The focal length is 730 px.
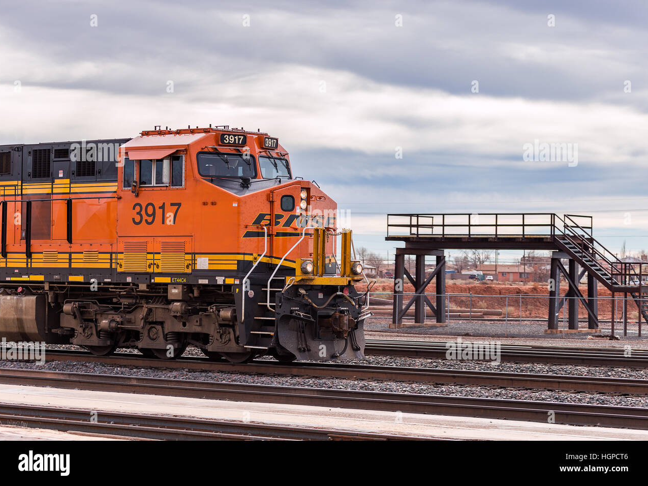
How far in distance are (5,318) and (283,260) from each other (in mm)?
7470

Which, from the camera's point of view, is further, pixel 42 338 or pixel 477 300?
pixel 477 300

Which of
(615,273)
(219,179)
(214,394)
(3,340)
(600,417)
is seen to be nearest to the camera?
(600,417)

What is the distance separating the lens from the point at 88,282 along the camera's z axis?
1667cm

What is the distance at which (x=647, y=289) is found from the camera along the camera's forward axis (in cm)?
2883

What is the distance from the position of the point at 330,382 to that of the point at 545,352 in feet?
28.9

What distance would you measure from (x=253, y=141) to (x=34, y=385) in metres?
6.69

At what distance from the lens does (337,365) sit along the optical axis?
1623 cm

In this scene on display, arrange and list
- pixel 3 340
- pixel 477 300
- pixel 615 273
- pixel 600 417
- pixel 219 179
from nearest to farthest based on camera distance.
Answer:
pixel 600 417, pixel 219 179, pixel 3 340, pixel 615 273, pixel 477 300

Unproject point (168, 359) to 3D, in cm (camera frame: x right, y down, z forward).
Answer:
(-349, 262, 1647)

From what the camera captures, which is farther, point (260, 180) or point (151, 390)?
point (260, 180)

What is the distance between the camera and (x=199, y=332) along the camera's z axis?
51.8ft

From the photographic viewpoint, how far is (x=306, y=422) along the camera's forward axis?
1004 cm

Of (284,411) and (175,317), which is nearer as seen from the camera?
(284,411)

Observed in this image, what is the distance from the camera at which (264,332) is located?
579 inches

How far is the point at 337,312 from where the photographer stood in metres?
15.3

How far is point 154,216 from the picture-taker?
51.2 feet

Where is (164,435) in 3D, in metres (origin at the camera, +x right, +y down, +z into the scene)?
(-2.00, 2.41, 9.17)

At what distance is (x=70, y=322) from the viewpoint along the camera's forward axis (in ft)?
56.5

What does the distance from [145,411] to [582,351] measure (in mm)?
14239

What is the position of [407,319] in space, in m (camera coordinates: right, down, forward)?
(4.83, 4.40, 42.44)

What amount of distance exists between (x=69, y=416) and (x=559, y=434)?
6.78m

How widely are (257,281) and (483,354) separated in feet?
23.4
